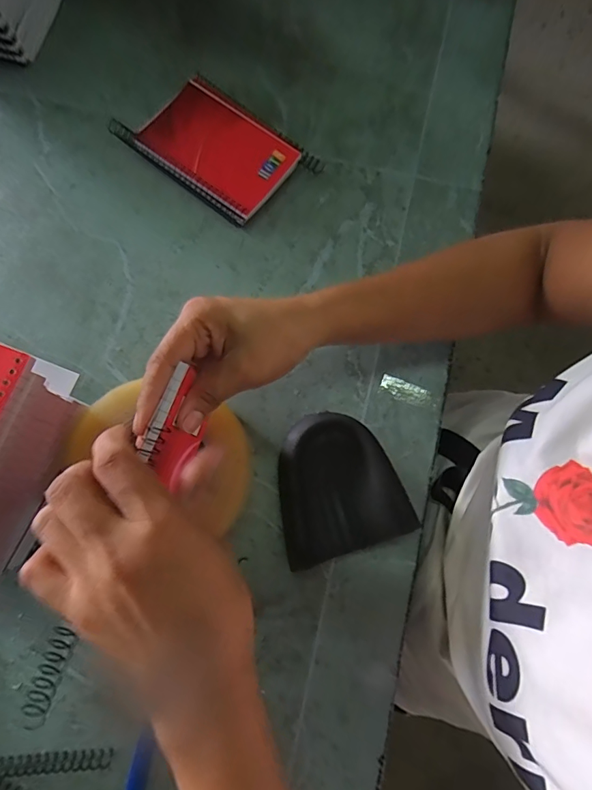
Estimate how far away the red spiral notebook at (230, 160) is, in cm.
40.1
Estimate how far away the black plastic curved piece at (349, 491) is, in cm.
34.7
